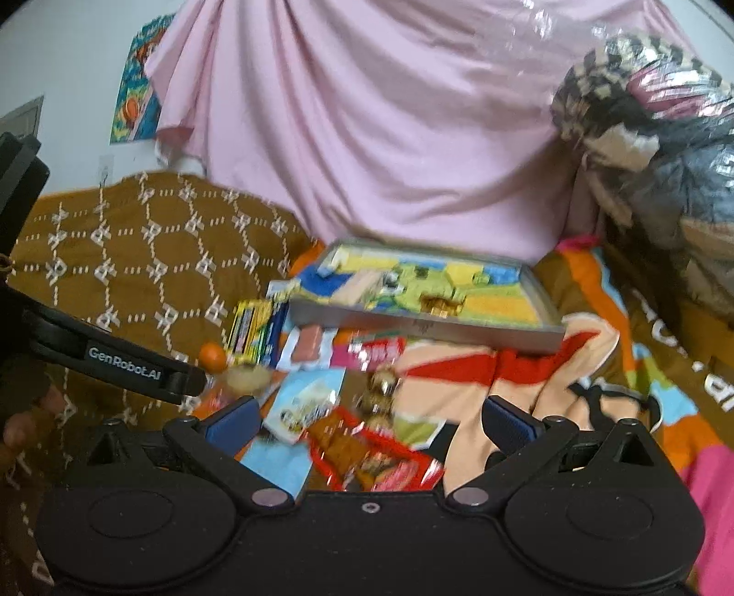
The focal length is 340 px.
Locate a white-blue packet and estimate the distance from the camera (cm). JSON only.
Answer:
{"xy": [305, 399], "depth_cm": 34.1}

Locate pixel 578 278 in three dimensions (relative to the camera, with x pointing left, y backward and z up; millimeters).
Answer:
(-326, -467, 60)

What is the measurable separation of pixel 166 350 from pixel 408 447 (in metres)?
0.297

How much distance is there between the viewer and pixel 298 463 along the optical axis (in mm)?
287

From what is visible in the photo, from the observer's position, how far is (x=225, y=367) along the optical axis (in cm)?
36.7

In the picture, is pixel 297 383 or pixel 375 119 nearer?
pixel 297 383

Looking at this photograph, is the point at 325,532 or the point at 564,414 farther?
the point at 564,414

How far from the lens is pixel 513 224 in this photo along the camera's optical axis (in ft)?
1.968

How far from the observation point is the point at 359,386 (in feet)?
1.197

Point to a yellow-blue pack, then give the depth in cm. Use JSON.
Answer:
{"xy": [253, 330], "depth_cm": 40.9}

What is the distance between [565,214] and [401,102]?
1.284ft

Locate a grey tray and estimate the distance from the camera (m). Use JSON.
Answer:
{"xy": [427, 328], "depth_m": 0.398}

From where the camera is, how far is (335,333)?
42.3 cm

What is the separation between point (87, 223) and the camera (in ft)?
1.134

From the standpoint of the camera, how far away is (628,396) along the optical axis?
11.19 inches

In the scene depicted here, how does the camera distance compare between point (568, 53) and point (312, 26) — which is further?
point (312, 26)

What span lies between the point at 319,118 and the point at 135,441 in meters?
0.652

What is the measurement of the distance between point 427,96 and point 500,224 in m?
0.284

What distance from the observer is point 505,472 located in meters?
0.063

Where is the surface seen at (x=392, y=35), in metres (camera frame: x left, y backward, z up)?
(-0.045, -0.514, 0.562)

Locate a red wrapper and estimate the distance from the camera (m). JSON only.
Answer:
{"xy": [376, 459], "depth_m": 0.290}
